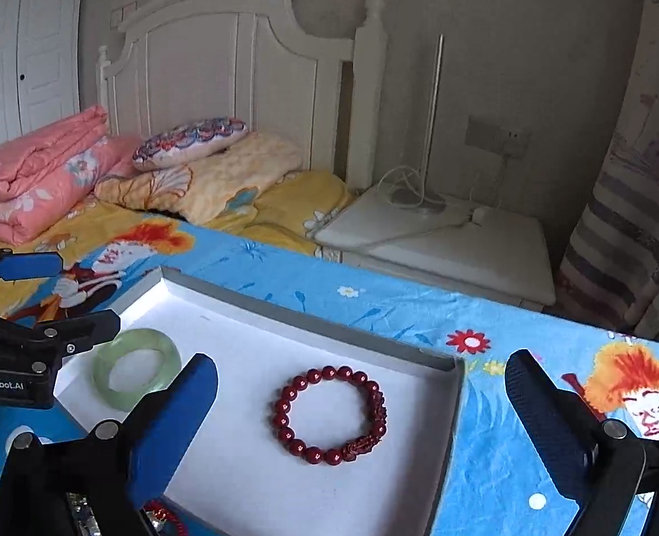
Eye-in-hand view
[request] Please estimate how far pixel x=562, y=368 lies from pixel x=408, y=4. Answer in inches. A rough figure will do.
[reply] 38 in
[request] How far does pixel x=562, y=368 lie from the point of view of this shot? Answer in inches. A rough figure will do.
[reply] 10 in
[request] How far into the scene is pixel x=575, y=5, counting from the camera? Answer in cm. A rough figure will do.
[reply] 54 cm
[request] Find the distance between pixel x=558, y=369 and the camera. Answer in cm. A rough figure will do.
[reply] 26 cm
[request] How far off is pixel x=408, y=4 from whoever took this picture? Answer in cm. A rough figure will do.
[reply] 76 cm
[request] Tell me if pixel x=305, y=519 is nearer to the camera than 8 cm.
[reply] no
